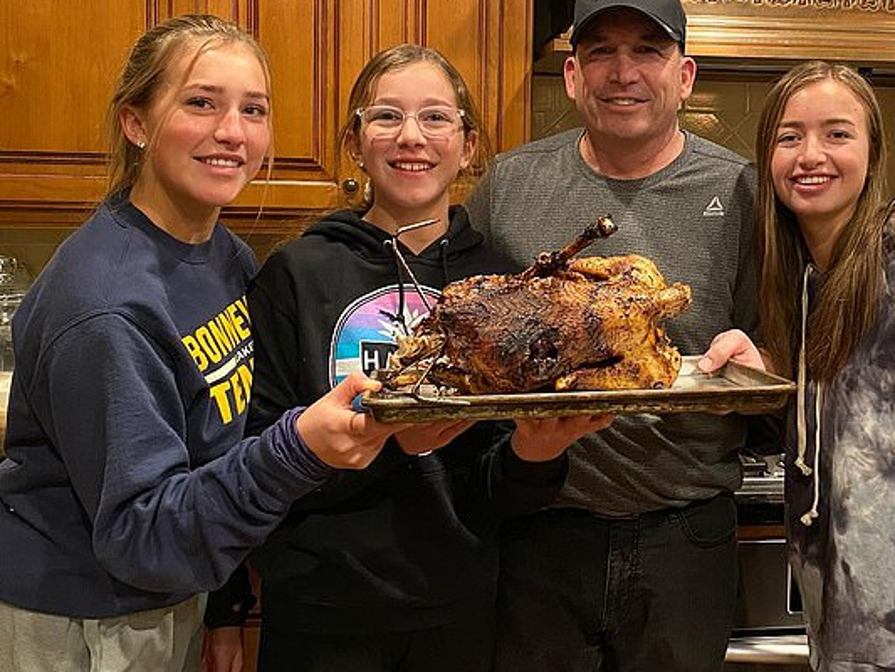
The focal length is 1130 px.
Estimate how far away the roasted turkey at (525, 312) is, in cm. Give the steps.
Opposite edges: (380, 372), (681, 362)
True size ≈ 30.8 cm
Size in the image = sqrt((681 - 380)^2 + (372 - 362)^2) = 301 px
Depth = focal length * true size / size in the image = 1130 * 30.8 / 301 = 115.6 cm
